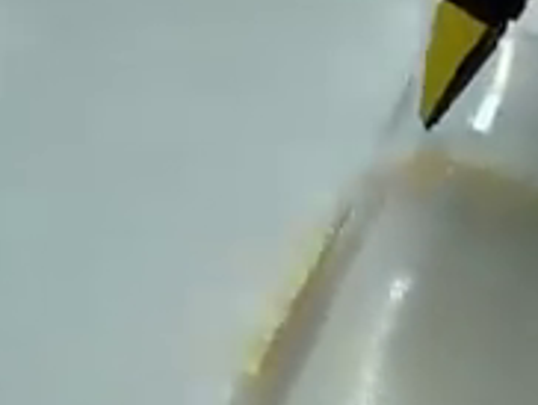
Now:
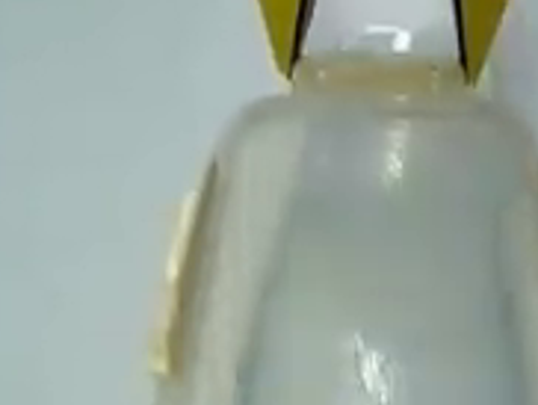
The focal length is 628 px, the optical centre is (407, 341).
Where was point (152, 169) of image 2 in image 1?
[249, 77]
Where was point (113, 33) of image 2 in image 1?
out of view
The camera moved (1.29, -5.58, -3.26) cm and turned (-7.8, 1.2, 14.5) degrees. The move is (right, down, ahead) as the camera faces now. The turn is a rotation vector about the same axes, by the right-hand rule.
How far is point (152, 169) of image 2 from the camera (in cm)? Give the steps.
Same point in image 1: (249, 77)
Lens distortion: too large to triangulate
Depth by eye ≈ 30.2 cm
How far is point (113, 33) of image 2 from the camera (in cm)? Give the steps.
Same point in image 1: out of view, so can't triangulate
Depth by eye ≈ 38.4 cm
